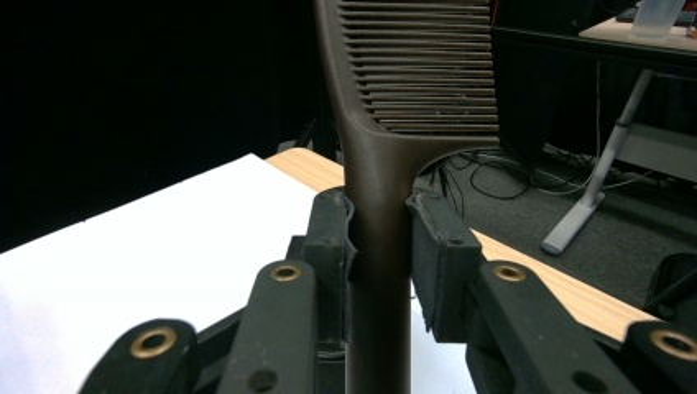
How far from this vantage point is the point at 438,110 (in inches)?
3.47

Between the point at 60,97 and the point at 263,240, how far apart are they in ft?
2.04

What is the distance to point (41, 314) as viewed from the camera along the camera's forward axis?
33.1 cm

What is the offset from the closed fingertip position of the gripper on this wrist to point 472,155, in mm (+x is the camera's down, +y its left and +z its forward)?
(-217, -628, 1709)

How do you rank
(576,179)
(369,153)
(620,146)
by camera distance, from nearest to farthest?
(369,153)
(620,146)
(576,179)

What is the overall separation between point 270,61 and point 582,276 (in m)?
1.23

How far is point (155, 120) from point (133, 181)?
0.535 ft

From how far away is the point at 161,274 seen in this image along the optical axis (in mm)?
369

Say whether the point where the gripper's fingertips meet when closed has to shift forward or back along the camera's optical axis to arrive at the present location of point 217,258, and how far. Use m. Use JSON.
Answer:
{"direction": "forward", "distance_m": 0.275}

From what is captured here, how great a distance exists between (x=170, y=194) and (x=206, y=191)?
1.91 inches

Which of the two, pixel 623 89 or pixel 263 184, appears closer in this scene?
pixel 263 184

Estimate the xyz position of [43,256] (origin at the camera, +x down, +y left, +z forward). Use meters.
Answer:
(0.067, 0.335, 0.391)

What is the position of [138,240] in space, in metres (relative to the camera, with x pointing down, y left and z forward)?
(0.052, 0.243, 0.413)

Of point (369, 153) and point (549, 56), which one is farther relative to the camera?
point (549, 56)

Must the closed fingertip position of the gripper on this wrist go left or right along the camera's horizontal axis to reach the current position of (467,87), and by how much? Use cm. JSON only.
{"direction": "right", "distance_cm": 2.1}

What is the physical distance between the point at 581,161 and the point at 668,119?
0.35 metres

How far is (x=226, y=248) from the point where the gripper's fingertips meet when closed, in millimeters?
326

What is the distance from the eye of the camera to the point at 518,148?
61.47 inches

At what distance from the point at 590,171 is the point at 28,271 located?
1.92m

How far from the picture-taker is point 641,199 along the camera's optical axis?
1496mm

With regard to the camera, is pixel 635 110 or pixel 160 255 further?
pixel 635 110

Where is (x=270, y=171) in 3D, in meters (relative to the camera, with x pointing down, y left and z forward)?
(-0.037, 0.116, 0.535)

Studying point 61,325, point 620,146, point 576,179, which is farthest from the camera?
point 576,179

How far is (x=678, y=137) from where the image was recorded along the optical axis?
1155mm

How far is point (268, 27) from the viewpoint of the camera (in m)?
1.10

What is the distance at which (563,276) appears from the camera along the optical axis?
382 millimetres

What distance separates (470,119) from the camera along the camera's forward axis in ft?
0.29
